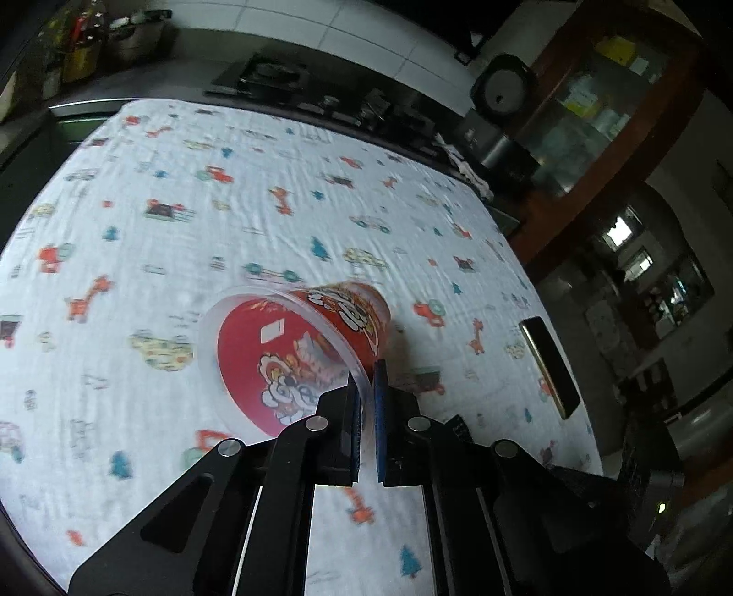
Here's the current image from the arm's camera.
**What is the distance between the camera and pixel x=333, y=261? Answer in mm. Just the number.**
273

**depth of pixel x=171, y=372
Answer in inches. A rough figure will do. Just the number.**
6

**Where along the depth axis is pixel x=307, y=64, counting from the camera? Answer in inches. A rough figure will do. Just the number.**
29

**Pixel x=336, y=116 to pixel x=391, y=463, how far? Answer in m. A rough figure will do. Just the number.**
0.74

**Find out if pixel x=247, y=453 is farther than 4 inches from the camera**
nope

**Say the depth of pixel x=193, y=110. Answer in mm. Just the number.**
336

